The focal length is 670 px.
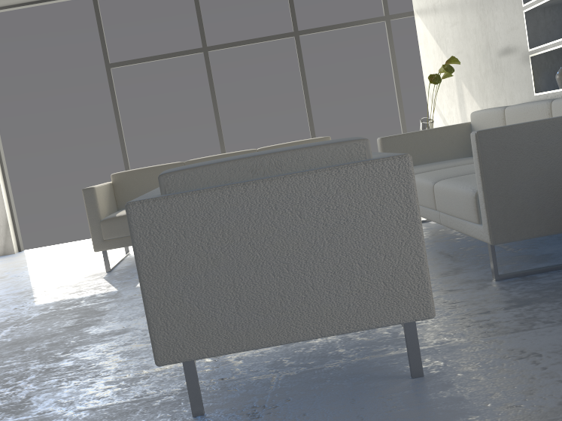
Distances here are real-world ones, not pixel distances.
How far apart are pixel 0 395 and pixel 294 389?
3.48 ft

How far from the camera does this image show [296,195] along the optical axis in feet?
5.61

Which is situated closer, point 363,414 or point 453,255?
point 363,414

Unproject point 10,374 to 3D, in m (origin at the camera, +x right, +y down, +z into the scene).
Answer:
(-1.01, 0.61, 2.46)

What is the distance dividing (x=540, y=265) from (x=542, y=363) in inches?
43.4

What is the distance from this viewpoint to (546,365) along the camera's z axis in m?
1.73

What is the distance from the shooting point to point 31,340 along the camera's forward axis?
9.58ft

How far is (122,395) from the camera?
2.03 metres

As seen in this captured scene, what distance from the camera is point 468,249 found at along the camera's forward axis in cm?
331

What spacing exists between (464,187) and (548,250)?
57 centimetres

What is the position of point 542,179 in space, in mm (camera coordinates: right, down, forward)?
(987, -118, 2551)

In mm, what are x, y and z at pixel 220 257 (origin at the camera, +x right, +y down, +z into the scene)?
(-155, 121, 1714)

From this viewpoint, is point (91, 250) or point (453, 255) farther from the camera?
point (91, 250)

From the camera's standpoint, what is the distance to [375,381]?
5.95ft

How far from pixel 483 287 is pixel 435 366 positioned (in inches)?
32.0

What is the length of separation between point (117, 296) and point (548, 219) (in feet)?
7.25

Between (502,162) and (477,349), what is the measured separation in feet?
2.89

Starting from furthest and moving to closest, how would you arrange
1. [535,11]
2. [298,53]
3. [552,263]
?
[298,53] > [535,11] > [552,263]

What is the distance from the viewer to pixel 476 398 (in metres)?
1.61

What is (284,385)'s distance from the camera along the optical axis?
6.21 feet

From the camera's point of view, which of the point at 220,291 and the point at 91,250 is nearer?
the point at 220,291

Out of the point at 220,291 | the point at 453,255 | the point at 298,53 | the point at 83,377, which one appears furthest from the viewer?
the point at 298,53

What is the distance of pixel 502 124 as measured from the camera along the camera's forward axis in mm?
3799
